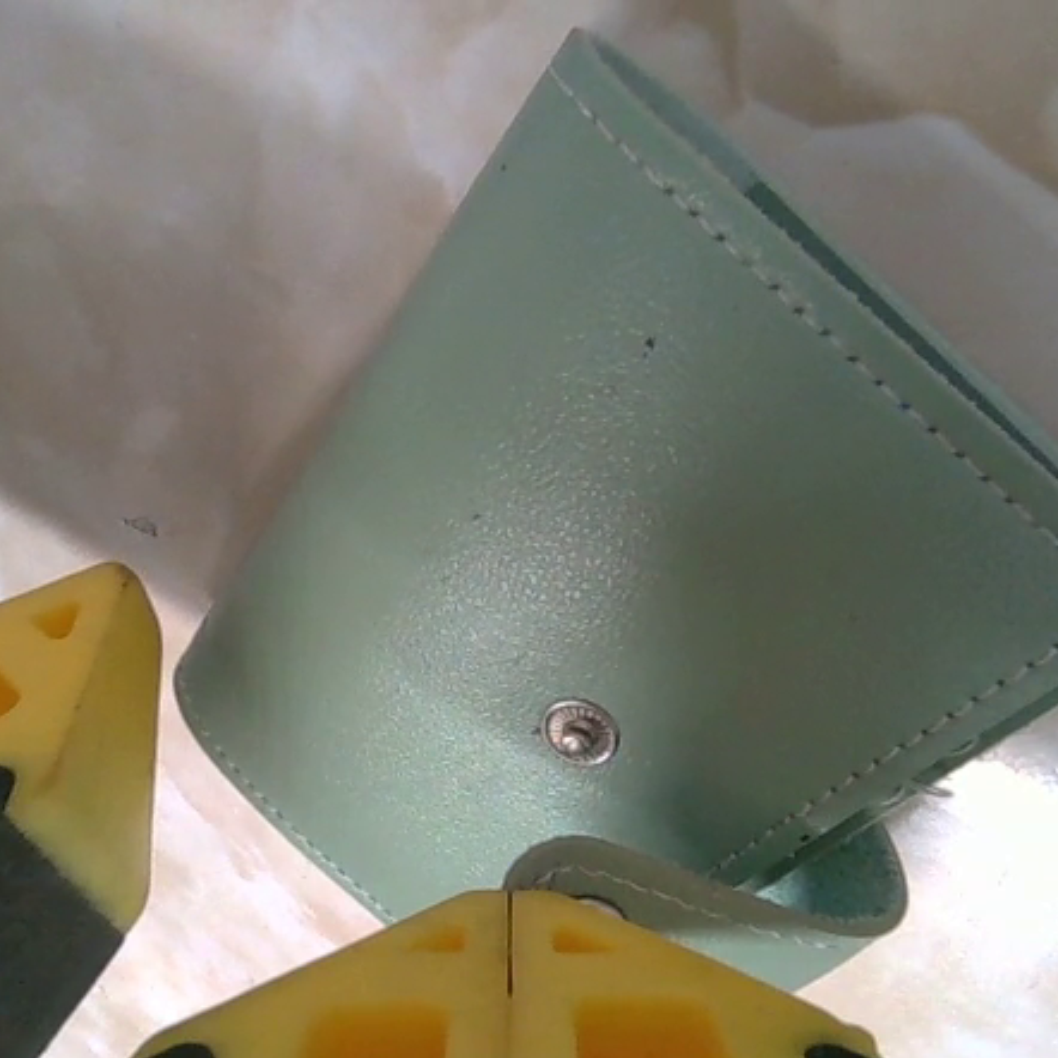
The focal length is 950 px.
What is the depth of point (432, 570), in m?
0.105
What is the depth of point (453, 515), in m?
0.101
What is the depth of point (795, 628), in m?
0.091
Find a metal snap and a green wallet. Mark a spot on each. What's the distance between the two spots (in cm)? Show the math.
Metal snap: pixel (580, 728), depth ~ 10.4 cm
Green wallet: pixel (664, 561), depth ~ 9.3 cm
Gap across the image ~ 2.0 cm
Depth gap = 10.4 - 9.3 = 1.1 cm
Total distance = sqrt(gap across the image**2 + depth gap**2) = sqrt(2.0**2 + 1.1**2) = 2.3 cm
